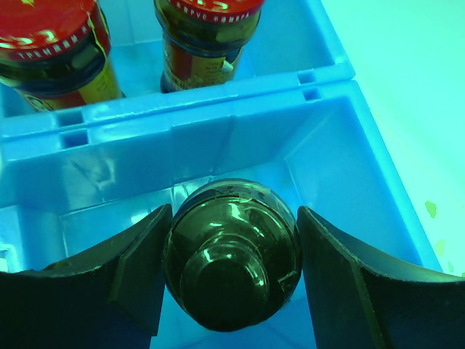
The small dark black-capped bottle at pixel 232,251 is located 59 millimeters from the end effector's fingertips.
